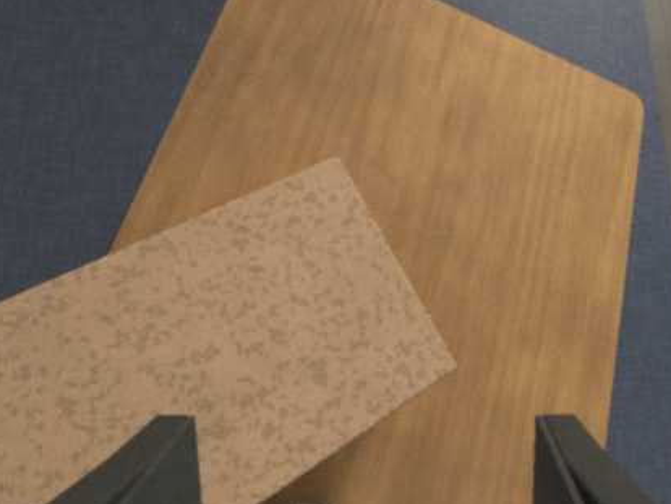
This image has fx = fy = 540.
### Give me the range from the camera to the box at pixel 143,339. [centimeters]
18.6 cm.

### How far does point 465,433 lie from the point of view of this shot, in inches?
11.1 in.

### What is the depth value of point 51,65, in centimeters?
28.4 cm.

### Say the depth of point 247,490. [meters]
0.182 m.

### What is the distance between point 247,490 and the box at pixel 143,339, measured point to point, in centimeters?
5.9 cm.

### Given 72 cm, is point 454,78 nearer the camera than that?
Yes.

